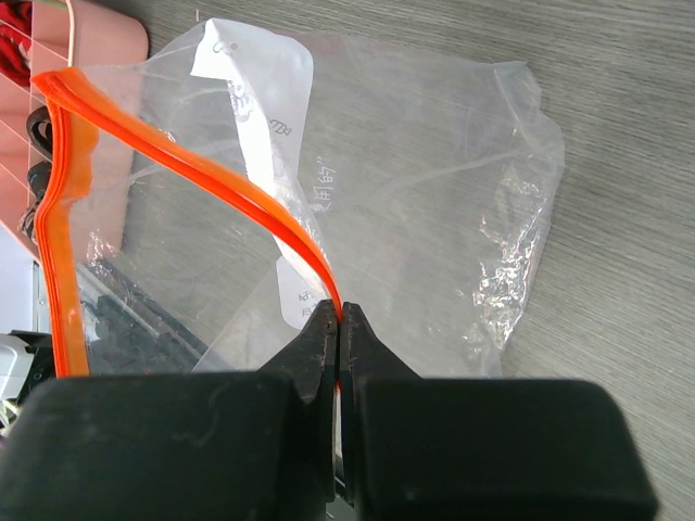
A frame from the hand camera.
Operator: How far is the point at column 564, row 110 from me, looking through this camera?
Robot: Estimated at 10.0 inches.
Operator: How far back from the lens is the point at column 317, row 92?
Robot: Close to 13.7 inches.
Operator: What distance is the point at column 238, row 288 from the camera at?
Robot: Estimated at 17.5 inches.
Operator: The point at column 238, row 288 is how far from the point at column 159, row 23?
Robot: Roughly 11.4 inches in a straight line.
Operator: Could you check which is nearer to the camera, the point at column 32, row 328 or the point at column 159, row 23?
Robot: Should be the point at column 159, row 23.
